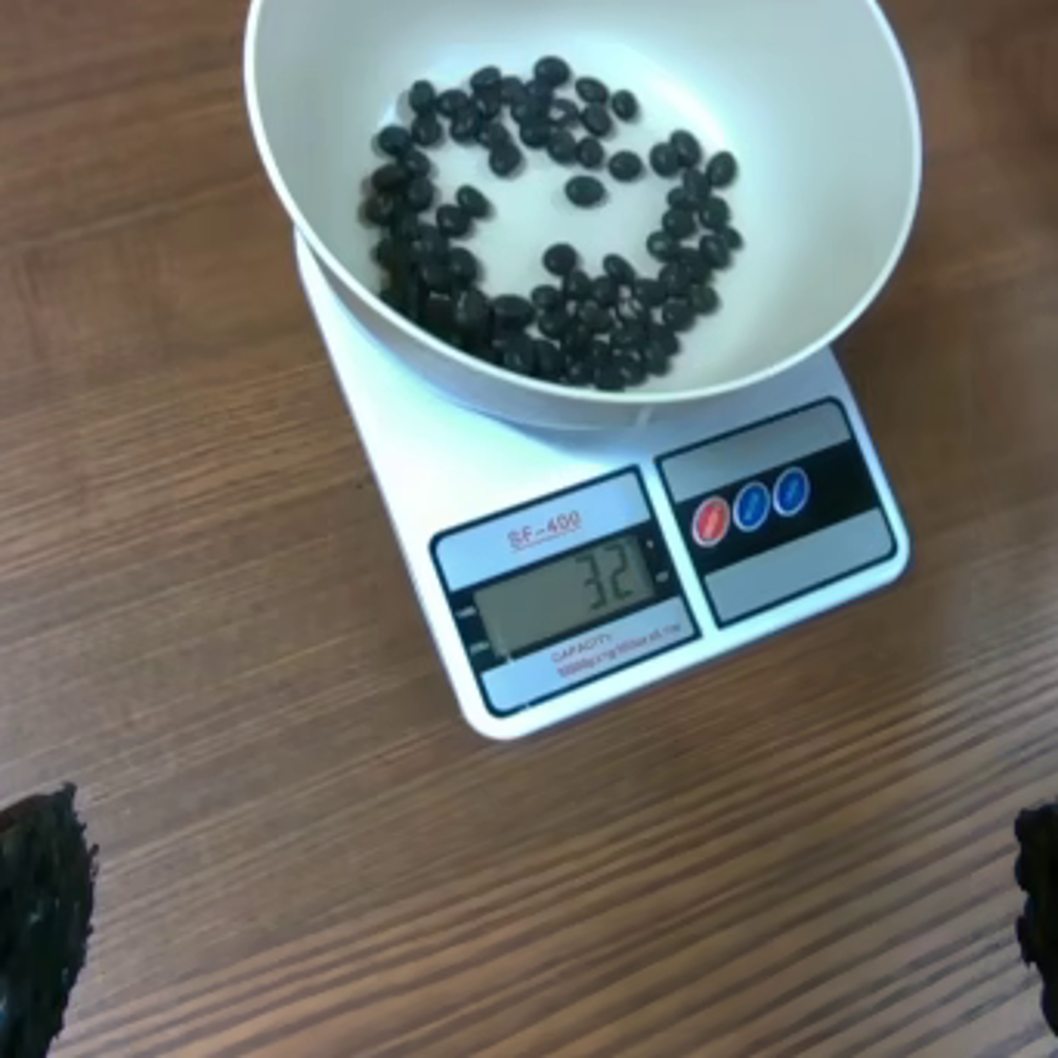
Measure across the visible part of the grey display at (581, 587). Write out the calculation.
Actual span ≈ 5.0 cm
Edge pixels: (486, 626), (645, 563)
Apparent span = √((645 − 486)² + (626 − 563)²) = 171 px
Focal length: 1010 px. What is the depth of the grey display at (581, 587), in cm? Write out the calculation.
Depth = focal length × actual span / apparent span = 1010 × 5.0 / 171 = 29.5 cm
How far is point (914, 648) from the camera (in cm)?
33.0
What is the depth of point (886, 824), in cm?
31.2
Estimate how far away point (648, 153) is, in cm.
31.3
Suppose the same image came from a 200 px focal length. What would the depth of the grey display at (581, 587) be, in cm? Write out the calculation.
Depth = focal length × actual span / apparent span = 200 × 5.0 / 171 = 5.8 cm
